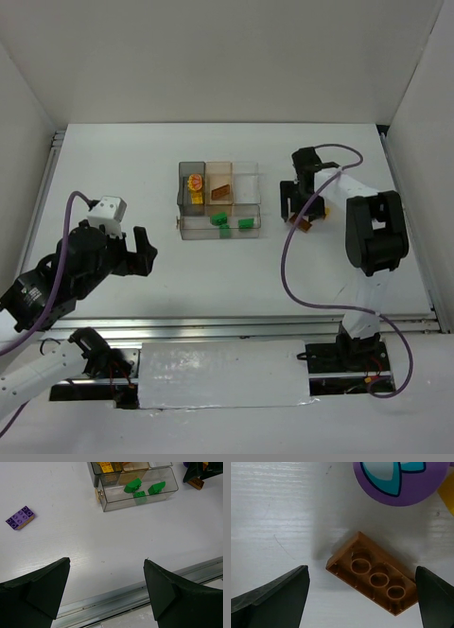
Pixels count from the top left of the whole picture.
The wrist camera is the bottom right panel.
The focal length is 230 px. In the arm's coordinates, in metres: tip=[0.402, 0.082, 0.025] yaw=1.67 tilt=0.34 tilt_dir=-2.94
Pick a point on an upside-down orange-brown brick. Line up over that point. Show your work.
Upside-down orange-brown brick: at (374, 581)
Where the gripper would land: (361, 571)
Gap right in the picture ≈ 0.008 m
Gap up in the picture ≈ -0.009 m
Picture right, in the arm's axes = (cos(yaw), sin(yaw)) = (cos(1.67), sin(1.67)) = (-0.099, 0.995)
Picture up, in the arm's axes = (-sin(yaw), cos(yaw)) = (-0.995, -0.099)
Move = gap right · picture right + gap up · picture up = 0.008 · (-0.099, 0.995) + (-0.009) · (-0.995, -0.099) = (0.008, 0.009) m
Target = tip + move = (0.402, 0.082) + (0.008, 0.009) = (0.410, 0.091) m
Length of the move = √(0.008² + 0.009²) = 0.012 m
Already lined up (within 0.02 m)? 0.012 < 0.02, so yes
